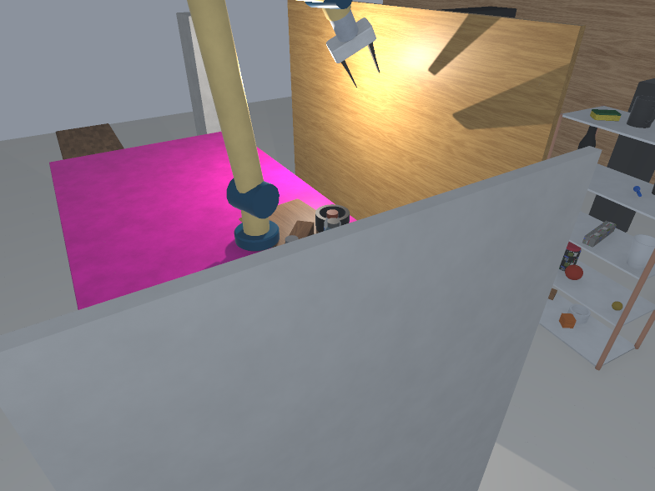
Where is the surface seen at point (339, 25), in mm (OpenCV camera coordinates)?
(30, -585, 1137)

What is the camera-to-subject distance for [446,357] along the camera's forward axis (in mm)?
693

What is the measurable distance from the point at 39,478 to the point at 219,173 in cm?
123.5

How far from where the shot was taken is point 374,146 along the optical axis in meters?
1.641

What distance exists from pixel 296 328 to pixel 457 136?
3.287 feet

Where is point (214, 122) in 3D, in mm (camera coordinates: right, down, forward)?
(-585, -631, 2204)

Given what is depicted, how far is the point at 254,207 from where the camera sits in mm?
1066

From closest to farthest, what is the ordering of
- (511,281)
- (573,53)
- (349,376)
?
(349,376)
(511,281)
(573,53)

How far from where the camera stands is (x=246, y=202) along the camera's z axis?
1.074m

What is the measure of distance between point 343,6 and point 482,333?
2.792ft

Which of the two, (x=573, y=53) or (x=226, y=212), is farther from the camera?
(x=226, y=212)

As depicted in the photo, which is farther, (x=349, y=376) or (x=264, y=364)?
(x=349, y=376)

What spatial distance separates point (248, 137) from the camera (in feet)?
3.256

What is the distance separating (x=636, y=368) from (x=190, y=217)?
197.4cm

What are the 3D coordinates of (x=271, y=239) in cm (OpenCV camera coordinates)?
(-15.0, -1.5, 114.7)

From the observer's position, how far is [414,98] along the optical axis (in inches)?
54.47

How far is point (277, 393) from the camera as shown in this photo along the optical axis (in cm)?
50.2

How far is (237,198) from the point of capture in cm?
109.3

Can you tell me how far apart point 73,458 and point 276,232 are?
81.3cm

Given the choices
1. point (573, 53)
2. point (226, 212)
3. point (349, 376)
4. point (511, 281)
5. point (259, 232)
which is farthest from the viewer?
point (226, 212)

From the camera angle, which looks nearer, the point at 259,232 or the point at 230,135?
the point at 230,135

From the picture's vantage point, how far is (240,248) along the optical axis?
45.45 inches

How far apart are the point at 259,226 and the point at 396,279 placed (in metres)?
0.675
